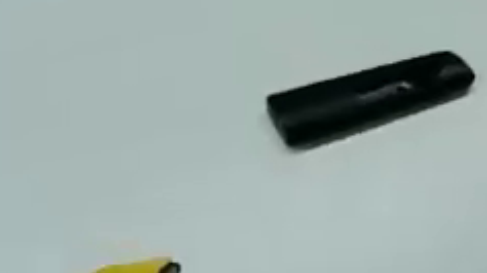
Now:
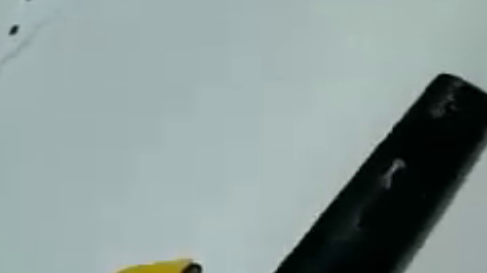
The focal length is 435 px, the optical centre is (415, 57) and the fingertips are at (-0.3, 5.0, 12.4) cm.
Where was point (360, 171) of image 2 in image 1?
[370, 71]
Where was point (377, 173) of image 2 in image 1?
[386, 80]
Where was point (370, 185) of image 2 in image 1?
[379, 85]
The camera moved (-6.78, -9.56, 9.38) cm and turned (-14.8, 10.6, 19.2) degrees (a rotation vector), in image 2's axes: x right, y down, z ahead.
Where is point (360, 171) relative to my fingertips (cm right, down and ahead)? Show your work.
Same point in image 1: (370, 71)
Lens distortion: small
Corrected for the turn = (370, 71) rotated by (14.8, -10.6, -19.2) degrees = (274, -14)
Parallax in y = -14 - 171 = -185 px
Pixels from centre = -14 - 57 = -71 px
Depth = (focal length · move down - pixels from centre · move ahead) / parallax = (435 · (-9.56) - (-71) · 9.38) / (-185) = (-4158.6 - (-665.98)) / (-185) = -3492.62 / (-185) = 18.9 cm
Right of the camera ≈ -2.5 cm
Down from the camera ≈ 5.1 cm
From the fingertips = (right, down, depth) - fingertips = (-2.5, 5.1, 18.9) - (-0.3, 5.0, 12.4) = (-2.2, 0.1, 6.5) cm
Between the fingers? no
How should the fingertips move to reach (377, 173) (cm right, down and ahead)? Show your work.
Same point in image 1: (386, 80)
Lens distortion: small
Corrected for the turn = (386, 80) rotated by (14.8, -10.6, -19.2) degrees = (294, -10)
Parallax in y = -10 - 173 = -183 px
Pixels from centre = -10 - 57 = -67 px
Depth = (focal length · move down - pixels from centre · move ahead) / parallax = (435 · (-9.56) - (-67) · 9.38) / (-183) = (-4158.6 - (-628.46)) / (-183) = -3530.14 / (-183) = 19.3 cm
Right of the camera ≈ -1.8 cm
Down from the camera ≈ 5.3 cm
From the fingertips = (right, down, depth) - fingertips = (-1.8, 5.3, 19.3) - (-0.3, 5.0, 12.4) = (-1.5, 0.3, 6.9) cm
Between the fingers? no
